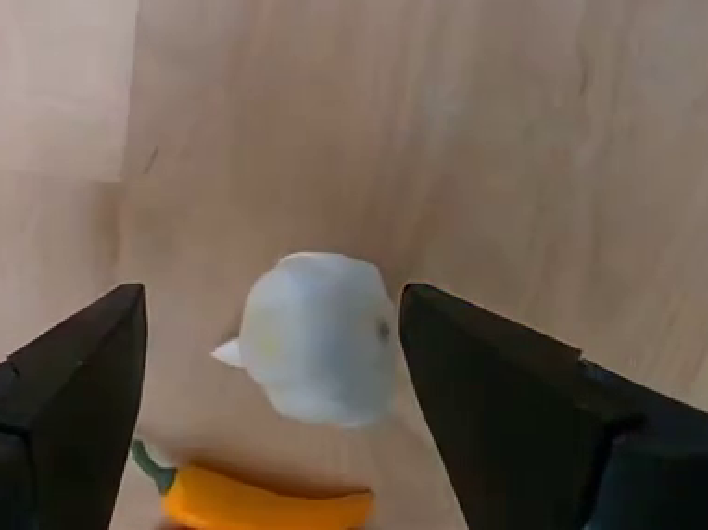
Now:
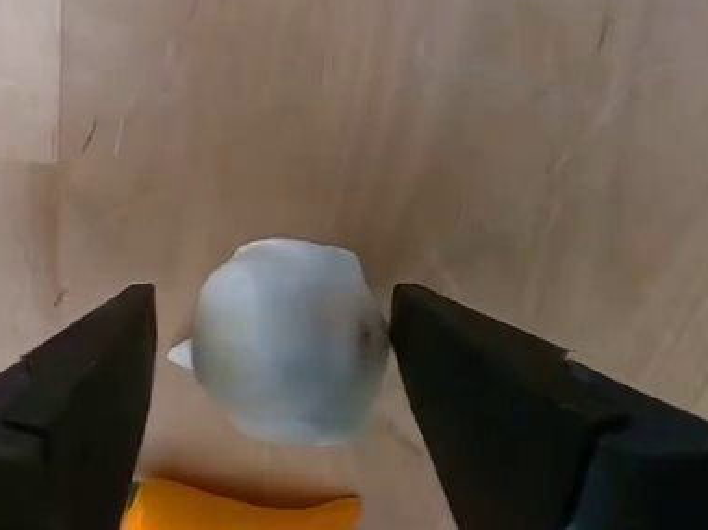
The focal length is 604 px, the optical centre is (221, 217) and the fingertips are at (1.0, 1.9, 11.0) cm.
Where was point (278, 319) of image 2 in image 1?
[307, 312]
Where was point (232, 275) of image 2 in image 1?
[272, 281]
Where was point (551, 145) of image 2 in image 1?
[541, 175]
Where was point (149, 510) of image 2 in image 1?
[189, 491]
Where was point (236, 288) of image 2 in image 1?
[274, 292]
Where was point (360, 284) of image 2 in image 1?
[380, 292]
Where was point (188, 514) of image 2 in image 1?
[223, 497]
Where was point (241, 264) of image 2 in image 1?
[280, 272]
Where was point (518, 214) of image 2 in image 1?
[514, 232]
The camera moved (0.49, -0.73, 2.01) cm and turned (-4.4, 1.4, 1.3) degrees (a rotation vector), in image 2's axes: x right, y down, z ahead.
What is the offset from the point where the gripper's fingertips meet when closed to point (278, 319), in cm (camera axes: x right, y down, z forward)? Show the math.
In image 1: (307, 312)
Lens distortion: small
Without the rotation = (307, 312) rotated by (4.4, -1.4, -1.3) degrees = (293, 263)
Parallax in y = 263 - 319 = -56 px
Pixels from centre = 263 - 217 = 46 px
Depth = (focal length × move down - pixels from centre × move ahead) / parallax = (604 × (-0.73) - 46 × 2.01) / (-56) = (-440.92 - 92.46) / (-56) = -533.38 / (-56) = 9.5 cm
Right of the camera = (x - centre x) × depth / focal length = (278 - 221) × 9.5 / 604 = 0.9 cm
Down from the camera = (y - centre y) × depth / focal length = (319 - 217) × 9.5 / 604 = 1.6 cm
From the fingertips = (right, down, depth) - fingertips = (0.9, 1.6, 9.5) - (1.0, 1.9, 11.0) = (-0.1, -0.3, -1.5) cm
Between the fingers? yes
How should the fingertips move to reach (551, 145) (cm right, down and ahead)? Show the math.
In image 1: (541, 175)
Lens distortion: small
Without the rotation = (541, 175) rotated by (4.4, -1.4, -1.3) degrees = (523, 122)
Parallax in x = 523 - 551 = -28 px
Pixels from centre = 523 - 221 = 302 px
Depth = (focal length × move right - pixels from centre × move ahead) / parallax = (604 × 0.49 - 302 × 2.01) / (-28) = (295.96 - 607.02) / (-28) = -311.06 / (-28) = 11.1 cm
Right of the camera = (x - centre x) × depth / focal length = (551 - 221) × 11.1 / 604 = 6.1 cm
Down from the camera = (y - centre y) × depth / focal length = (145 - 217) × 11.1 / 604 = -1.3 cm
From the fingertips = (right, down, depth) - fingertips = (6.1, -1.3, 11.1) - (1.0, 1.9, 11.0) = (5.1, -3.2, 0.1) cm
Between the fingers? no
